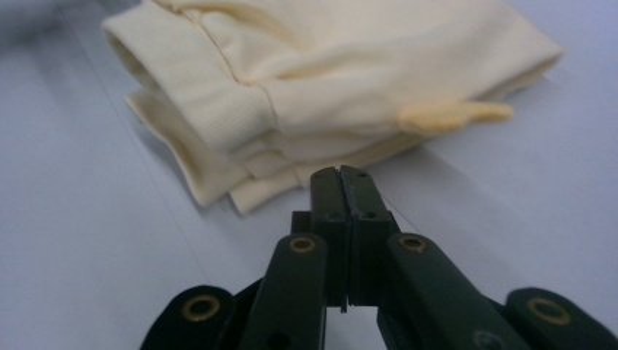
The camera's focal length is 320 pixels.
Camera distance of the surface at (82, 53)? (Unit: inches) Digits only. Answer: 10.1
how far past the surface at (407, 334) is the surface at (400, 124), depth-wise
(Unit: inches) Digits only. Answer: 3.4
Which lies at a shorter distance from the camera: the surface at (124, 305) or the surface at (98, 193)? Answer: surface at (124, 305)
If you measured straight from the surface at (400, 124) to the surface at (124, 305) with a ruler, what would you get? (Unit: inches) Digits only. Answer: 6.2
Find the depth of the surface at (70, 185). (Unit: inches) Digits only. Answer: 7.5
Less than 1 inch from the camera: is that where the surface at (437, 254) is? True or false? Answer: False.
